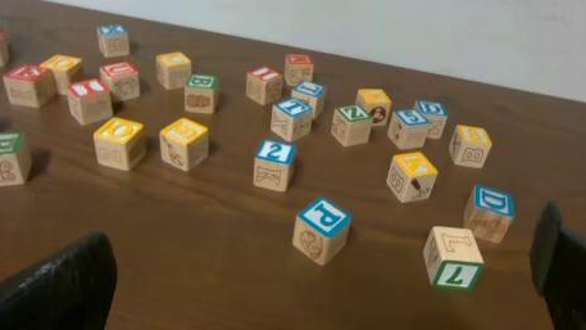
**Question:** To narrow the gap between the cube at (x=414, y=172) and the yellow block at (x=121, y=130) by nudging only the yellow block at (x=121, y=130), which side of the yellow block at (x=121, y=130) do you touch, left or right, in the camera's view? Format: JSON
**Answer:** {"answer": "left"}

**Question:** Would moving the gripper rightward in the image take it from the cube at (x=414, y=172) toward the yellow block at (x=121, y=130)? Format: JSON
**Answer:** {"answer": "no"}

